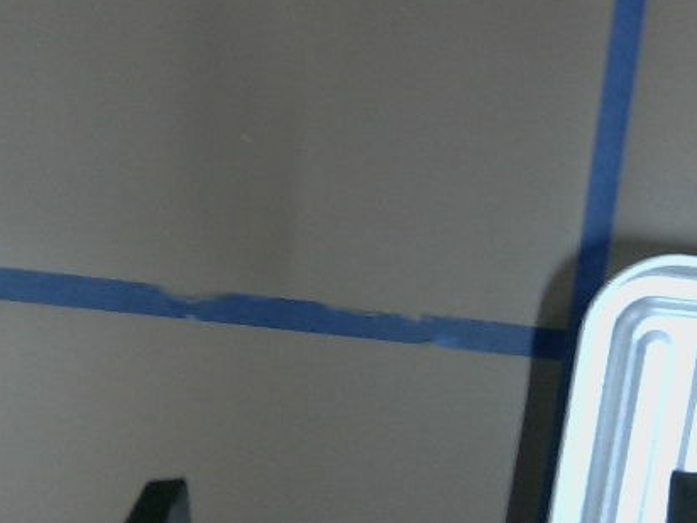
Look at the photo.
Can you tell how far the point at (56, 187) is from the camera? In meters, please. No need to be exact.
about 0.24m

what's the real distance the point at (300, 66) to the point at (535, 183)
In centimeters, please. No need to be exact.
about 8cm

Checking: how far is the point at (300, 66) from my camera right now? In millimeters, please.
about 236mm

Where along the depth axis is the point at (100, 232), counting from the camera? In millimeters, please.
about 241mm

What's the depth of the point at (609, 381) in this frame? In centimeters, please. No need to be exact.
about 25cm

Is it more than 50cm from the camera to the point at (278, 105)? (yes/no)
no

